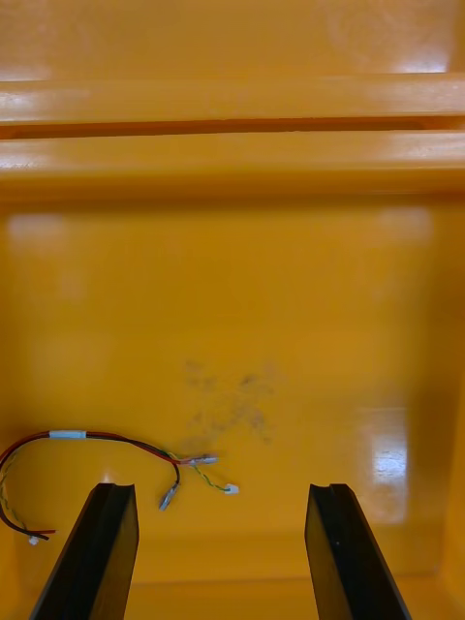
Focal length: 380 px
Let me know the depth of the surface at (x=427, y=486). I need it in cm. The surface at (x=427, y=486) sits about 25.7 cm away.
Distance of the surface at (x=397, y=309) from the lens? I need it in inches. It's roughly 9.0 in from the lens.
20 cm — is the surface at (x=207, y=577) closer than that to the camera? no
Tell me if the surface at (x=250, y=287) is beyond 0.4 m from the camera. no
